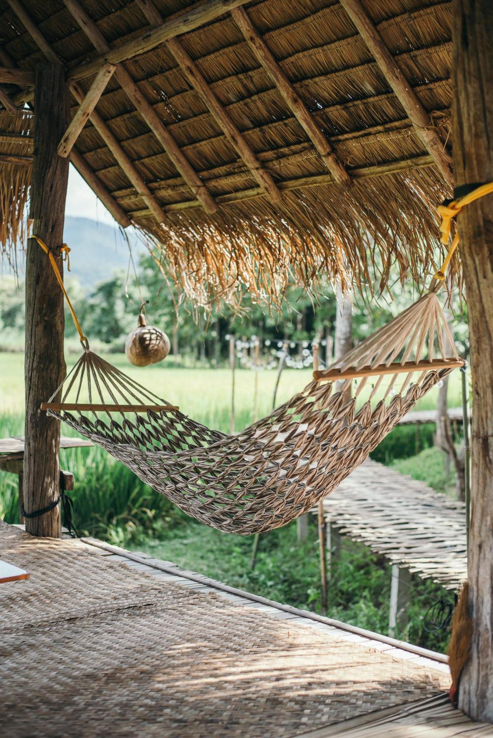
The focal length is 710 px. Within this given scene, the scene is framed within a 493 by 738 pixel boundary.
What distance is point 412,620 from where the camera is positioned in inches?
176

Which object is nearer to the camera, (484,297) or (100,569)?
(484,297)

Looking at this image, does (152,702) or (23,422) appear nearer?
(152,702)

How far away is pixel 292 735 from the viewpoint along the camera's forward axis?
145 cm

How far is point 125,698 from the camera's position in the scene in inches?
63.6

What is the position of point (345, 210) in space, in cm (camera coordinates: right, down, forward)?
(38, -61, 274)

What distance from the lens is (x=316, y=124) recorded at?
8.53 feet

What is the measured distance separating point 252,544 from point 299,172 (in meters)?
3.93

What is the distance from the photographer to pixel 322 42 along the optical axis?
2.44m

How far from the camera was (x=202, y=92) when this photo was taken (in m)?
2.82

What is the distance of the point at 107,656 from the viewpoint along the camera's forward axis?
6.10 ft

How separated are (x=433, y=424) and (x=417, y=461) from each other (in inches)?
52.4

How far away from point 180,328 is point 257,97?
12.5 meters

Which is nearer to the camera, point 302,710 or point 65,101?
point 302,710

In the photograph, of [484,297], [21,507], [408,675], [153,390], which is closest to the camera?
[484,297]

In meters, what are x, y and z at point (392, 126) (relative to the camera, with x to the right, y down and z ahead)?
(0.49, -0.82, 2.40)

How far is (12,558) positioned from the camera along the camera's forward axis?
2.64 metres

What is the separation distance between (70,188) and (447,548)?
39686 millimetres

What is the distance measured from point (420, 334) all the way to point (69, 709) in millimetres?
1203

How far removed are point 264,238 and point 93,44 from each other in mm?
1037

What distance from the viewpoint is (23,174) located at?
11.0 ft

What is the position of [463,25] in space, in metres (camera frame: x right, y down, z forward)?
(0.46, -0.73, 1.52)

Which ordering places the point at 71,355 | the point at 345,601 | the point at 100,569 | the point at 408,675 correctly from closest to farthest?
the point at 408,675 < the point at 100,569 < the point at 345,601 < the point at 71,355
